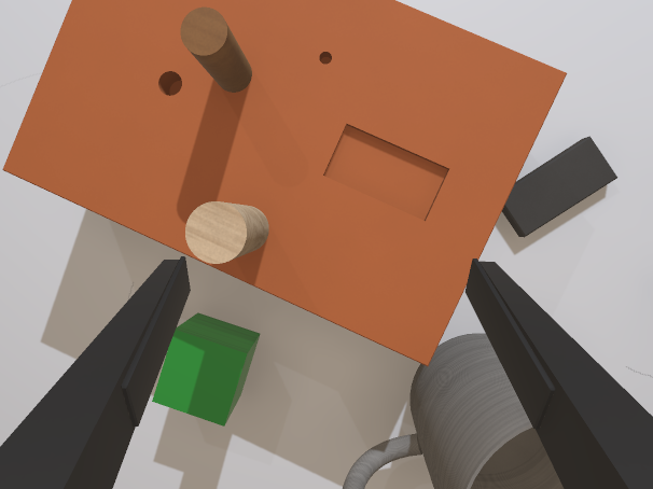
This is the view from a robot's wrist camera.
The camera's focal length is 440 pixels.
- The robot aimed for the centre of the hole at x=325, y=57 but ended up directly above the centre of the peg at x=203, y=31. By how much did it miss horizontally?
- 3.8 cm
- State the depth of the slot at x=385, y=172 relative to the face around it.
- 0.3 cm
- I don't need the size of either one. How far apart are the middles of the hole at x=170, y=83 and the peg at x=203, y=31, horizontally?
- 2.7 cm
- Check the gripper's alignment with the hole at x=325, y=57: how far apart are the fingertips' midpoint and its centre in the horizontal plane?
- 7.9 cm
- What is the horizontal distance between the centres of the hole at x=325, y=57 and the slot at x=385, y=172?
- 5.2 cm
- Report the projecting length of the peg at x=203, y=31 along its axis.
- 4.2 cm
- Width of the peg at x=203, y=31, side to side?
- 1.5 cm
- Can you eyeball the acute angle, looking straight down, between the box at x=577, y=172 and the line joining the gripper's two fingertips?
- 34°
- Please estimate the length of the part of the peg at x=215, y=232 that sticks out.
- 4.6 cm
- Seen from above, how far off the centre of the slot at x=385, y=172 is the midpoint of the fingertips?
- 3.9 cm
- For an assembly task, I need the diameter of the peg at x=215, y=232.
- 1.9 cm
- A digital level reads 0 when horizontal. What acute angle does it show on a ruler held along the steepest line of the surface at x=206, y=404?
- 0°
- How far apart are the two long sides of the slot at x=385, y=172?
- 2.3 cm
